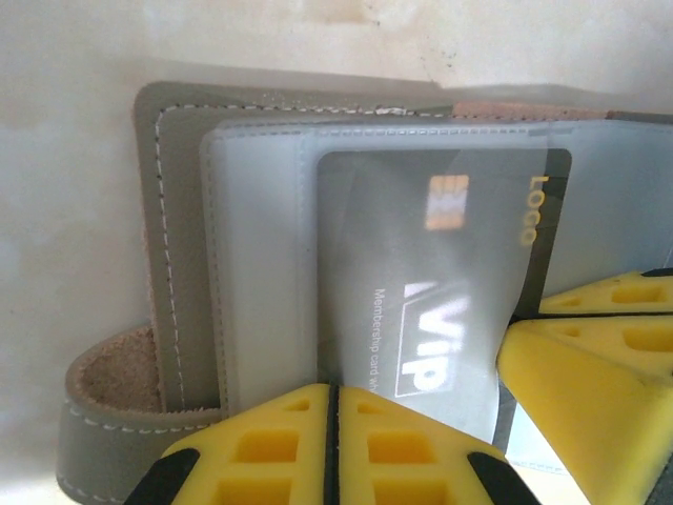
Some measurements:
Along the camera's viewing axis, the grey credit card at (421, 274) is 0.09 m out.
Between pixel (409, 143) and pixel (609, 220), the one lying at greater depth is pixel (609, 220).
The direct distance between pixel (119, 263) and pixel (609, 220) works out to 0.11 m.
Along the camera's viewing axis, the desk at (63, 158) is 0.07 m out.
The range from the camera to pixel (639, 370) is 0.07 m.
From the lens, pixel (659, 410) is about 0.07 m away.
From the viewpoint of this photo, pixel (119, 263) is 0.07 m away.
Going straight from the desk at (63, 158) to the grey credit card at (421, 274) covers 0.07 m.
